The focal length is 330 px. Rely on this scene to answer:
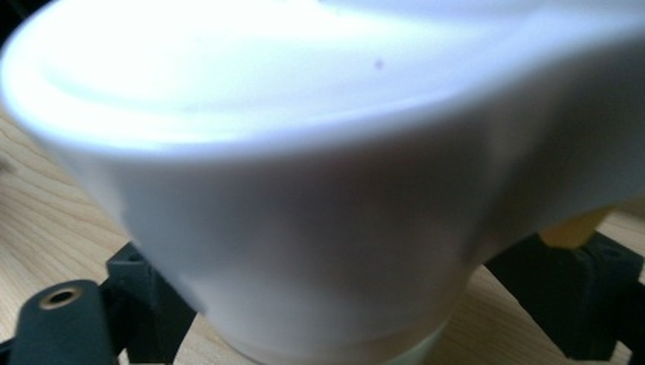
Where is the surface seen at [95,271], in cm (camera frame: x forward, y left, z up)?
(16.9, 11.7, -4.6)

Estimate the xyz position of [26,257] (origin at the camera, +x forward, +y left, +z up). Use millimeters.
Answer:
(178, 160, -41)

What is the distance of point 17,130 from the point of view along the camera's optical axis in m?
0.26

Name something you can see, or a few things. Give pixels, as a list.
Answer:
- cap (305, 152)

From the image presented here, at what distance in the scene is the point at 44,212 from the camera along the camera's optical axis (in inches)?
7.81

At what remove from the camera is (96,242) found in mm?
180

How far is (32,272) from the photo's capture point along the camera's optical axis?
0.17 metres

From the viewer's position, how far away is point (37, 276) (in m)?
0.17

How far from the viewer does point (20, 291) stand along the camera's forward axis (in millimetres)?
166

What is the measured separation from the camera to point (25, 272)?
172 mm

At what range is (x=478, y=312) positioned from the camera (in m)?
0.13
